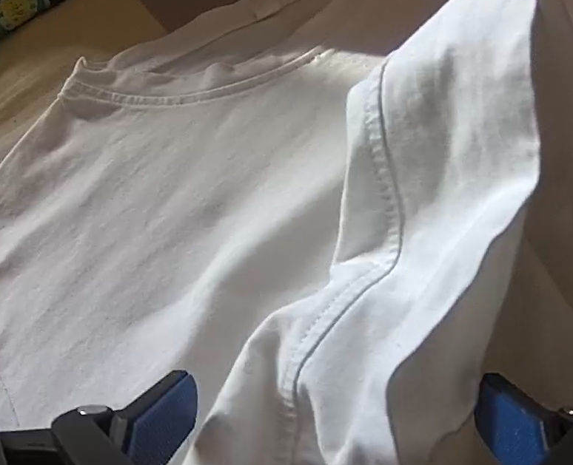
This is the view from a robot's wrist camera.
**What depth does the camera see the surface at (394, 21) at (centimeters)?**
Roughly 28.8 cm from the viewpoint.

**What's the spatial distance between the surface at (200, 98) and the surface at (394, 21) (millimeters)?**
About 115 mm apart.

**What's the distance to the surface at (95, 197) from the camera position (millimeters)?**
About 252 mm.

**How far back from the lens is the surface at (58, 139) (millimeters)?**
Somewhere near 276 mm.

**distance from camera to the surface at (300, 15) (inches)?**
It's roughly 11.7 in from the lens.

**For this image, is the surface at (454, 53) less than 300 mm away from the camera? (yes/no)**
yes

